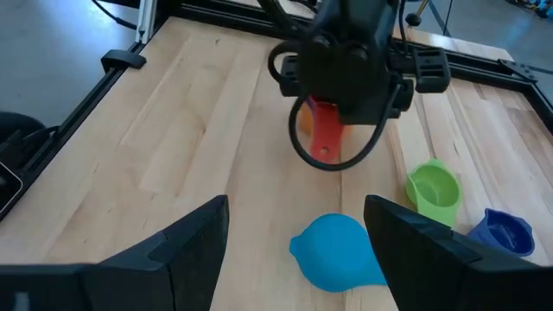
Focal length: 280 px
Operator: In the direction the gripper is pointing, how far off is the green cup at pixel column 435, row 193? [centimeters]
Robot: 21.9
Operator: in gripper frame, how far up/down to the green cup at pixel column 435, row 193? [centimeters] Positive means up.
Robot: -11.0
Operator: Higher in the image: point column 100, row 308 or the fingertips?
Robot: the fingertips
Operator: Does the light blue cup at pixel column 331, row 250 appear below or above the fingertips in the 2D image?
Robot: below
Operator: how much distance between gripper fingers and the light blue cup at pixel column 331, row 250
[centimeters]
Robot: 17.0
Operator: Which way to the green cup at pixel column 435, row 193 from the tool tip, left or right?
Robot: right
